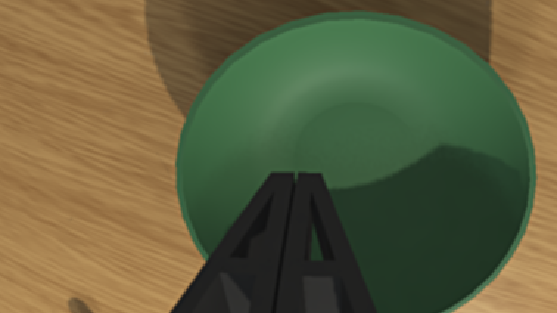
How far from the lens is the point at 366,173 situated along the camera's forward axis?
0.762 ft

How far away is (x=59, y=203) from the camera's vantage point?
0.28 m

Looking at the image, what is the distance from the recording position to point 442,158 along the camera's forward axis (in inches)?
8.72

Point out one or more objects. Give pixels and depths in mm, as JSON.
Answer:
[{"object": "bowl", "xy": [377, 148], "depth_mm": 226}]

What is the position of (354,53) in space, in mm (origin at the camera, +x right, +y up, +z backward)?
(32, 44, -200)

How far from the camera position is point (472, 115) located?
19.9 centimetres

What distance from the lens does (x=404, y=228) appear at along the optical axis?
0.24 metres

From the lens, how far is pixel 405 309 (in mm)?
225

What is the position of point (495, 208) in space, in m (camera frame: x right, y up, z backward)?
(0.099, -0.025, -0.205)

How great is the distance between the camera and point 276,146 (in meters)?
0.23

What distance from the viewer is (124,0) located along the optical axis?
0.731 ft
